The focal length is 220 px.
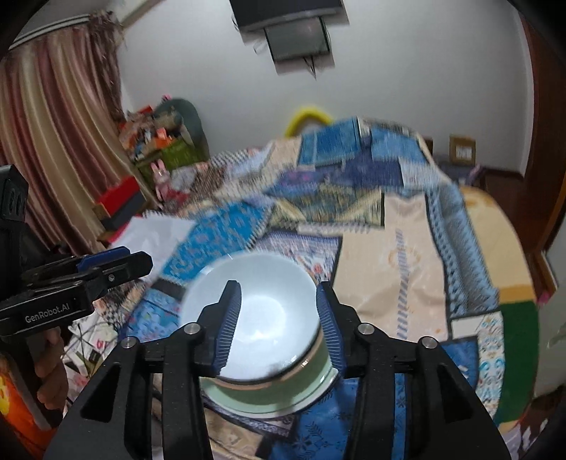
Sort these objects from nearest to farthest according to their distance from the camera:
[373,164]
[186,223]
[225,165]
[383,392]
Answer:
[383,392] < [373,164] < [186,223] < [225,165]

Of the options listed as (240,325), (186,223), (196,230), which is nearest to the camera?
(240,325)

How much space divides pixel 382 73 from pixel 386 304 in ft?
5.168

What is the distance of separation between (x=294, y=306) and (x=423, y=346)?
0.172 meters

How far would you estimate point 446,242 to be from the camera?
0.960 ft

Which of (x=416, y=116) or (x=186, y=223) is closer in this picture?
(x=186, y=223)

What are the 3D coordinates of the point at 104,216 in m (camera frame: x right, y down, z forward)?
(-0.911, -0.100, 0.890)

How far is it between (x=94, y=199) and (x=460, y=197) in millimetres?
2052

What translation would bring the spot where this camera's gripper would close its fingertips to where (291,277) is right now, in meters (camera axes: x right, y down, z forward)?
(0.015, 0.010, 0.106)

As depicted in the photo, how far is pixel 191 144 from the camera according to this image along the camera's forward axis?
1.602 m

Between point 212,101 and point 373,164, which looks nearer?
point 373,164

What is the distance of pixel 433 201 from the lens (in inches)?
13.63

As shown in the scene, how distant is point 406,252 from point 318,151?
0.612 metres

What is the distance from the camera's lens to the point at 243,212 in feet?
1.745

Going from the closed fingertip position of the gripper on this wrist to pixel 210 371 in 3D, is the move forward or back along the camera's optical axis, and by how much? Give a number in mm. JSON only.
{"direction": "back", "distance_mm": 68}

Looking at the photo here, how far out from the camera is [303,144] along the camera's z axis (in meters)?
0.872

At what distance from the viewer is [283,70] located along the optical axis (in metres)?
1.252

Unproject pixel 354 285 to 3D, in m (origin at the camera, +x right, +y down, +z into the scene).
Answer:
(0.107, 0.069, 0.283)

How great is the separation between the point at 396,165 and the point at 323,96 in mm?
1122

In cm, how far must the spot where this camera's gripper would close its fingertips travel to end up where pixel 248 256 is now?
13.0

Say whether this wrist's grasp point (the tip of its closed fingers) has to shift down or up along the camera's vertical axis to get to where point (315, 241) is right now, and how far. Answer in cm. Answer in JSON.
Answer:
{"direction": "up", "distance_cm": 2.6}

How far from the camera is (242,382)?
0.517ft

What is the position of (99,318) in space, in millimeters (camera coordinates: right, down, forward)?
(-665, 313, 572)

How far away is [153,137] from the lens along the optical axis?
4.903ft

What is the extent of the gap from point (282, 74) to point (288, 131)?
46.9cm

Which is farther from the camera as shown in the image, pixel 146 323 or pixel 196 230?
pixel 196 230

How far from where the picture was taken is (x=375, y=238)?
351mm
